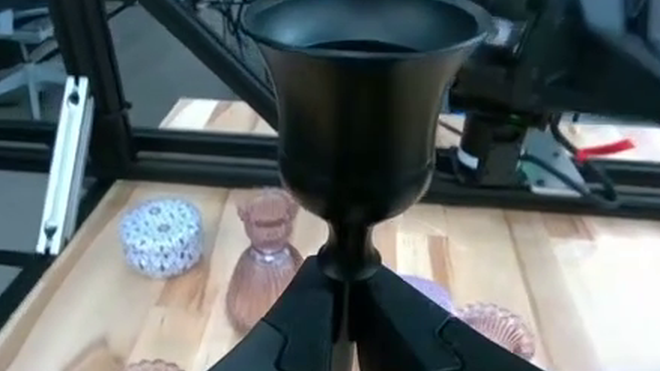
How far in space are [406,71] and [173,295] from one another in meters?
0.323

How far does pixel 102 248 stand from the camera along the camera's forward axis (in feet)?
1.283

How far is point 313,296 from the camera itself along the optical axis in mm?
83

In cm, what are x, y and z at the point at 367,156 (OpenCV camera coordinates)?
(0.6, -0.5, 7.9)

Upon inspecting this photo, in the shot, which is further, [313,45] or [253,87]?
[253,87]

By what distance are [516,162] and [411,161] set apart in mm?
383

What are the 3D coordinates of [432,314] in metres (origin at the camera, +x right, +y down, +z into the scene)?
(0.016, 0.020, 0.078)

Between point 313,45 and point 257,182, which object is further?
point 257,182

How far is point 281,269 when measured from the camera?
1.055 ft

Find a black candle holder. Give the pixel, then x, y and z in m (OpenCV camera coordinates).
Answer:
(363, 98), at (0.005, -0.013, 0.074)

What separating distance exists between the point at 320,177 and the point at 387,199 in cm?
1.2

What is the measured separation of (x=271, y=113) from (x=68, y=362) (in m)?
0.242

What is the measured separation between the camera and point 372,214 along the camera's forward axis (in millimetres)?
85

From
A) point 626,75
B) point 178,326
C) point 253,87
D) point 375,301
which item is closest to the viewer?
point 375,301

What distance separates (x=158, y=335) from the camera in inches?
12.72

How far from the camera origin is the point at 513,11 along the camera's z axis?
281mm

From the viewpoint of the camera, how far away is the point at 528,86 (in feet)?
0.816

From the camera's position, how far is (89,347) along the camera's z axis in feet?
1.021
